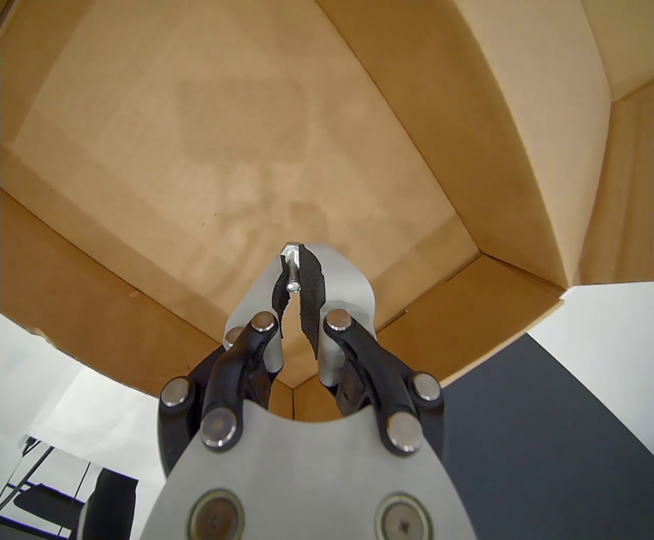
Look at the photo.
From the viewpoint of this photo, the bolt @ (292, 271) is 12.5 centimeters away.
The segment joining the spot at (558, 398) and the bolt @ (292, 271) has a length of 76.8 centimeters.
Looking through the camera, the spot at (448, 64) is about 8.9 centimeters away.
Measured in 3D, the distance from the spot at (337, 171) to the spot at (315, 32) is 7.0 centimeters.
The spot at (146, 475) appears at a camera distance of 29.3 centimeters.
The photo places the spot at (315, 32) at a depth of 12.2 centimeters.
